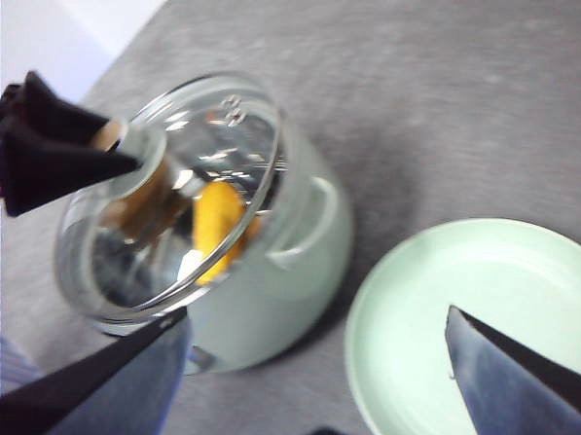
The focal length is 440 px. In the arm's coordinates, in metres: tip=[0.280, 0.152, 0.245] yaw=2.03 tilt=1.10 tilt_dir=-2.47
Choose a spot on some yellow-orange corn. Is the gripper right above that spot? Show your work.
Yellow-orange corn: pixel (216, 229)
Going straight down, the gripper lands: below the picture
Gap right in the picture ≈ -0.160 m
Gap up in the picture ≈ 0.195 m
Picture right, in the arm's axes = (cos(yaw), sin(yaw)) = (cos(2.03), sin(2.03)) = (-0.443, 0.896)
Picture up, in the arm's axes = (-sin(yaw), cos(yaw)) = (-0.896, -0.443)
Move = gap right * picture right + gap up * picture up = -0.160 * (-0.443, 0.896) + 0.195 * (-0.896, -0.443) = (-0.104, -0.230) m
Goal = tip + move = (0.280, 0.152) + (-0.104, -0.230) = (0.176, -0.078) m
Length of the move = sqrt((-0.104)^2 + (-0.230)^2) = 0.252 m
Lined up (within 0.02 m)? 0.252 >= 0.02, so no
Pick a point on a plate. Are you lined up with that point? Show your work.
Plate: pixel (428, 302)
Going straight down, the gripper lands: below the picture
Gap right in the picture ≈ 0.012 m
Gap up in the picture ≈ 0.123 m
Picture right, in the arm's axes = (cos(yaw), sin(yaw)) = (cos(2.03), sin(2.03)) = (-0.443, 0.896)
Picture up, in the arm's axes = (-sin(yaw), cos(yaw)) = (-0.896, -0.443)
Move = gap right * picture right + gap up * picture up = 0.012 * (-0.443, 0.896) + 0.123 * (-0.896, -0.443) = (-0.116, -0.044) m
Goal = tip + move = (0.280, 0.152) + (-0.116, -0.044) = (0.164, 0.108) m
Length of the move = sqrt((-0.116)^2 + (-0.044)^2) = 0.124 m
Lined up (within 0.02 m)? 0.124 >= 0.02, so no
